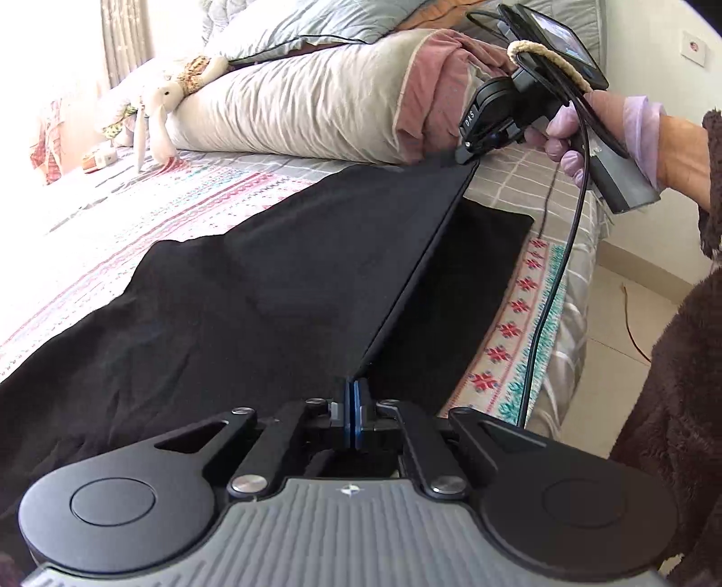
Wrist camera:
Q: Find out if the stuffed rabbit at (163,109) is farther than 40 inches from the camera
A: No
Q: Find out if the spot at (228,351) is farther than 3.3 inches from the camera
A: Yes
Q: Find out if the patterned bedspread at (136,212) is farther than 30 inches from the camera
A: No
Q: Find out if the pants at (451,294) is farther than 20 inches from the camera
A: No
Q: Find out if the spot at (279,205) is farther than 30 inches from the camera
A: No
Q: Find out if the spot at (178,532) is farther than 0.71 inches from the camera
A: Yes
